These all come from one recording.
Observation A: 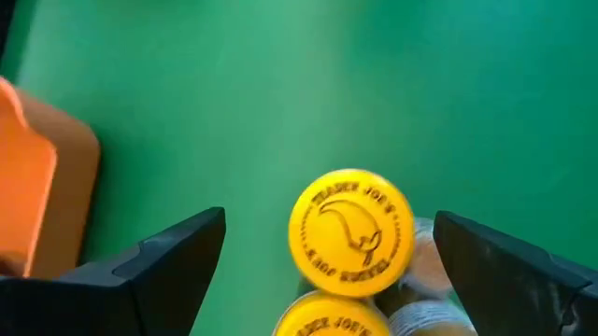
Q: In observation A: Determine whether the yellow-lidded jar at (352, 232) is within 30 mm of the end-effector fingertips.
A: yes
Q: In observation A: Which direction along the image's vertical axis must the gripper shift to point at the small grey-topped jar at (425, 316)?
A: down
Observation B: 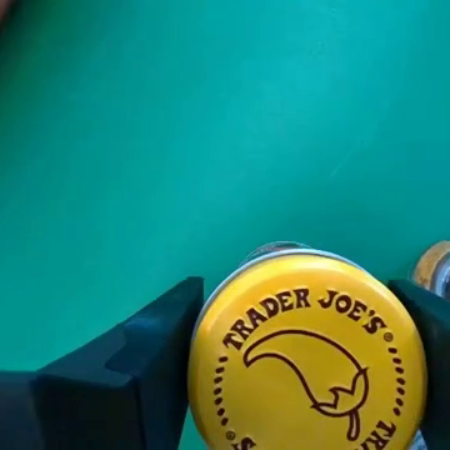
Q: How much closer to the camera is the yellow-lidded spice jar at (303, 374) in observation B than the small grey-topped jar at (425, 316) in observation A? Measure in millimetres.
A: 67 mm
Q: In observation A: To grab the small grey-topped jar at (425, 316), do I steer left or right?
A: right
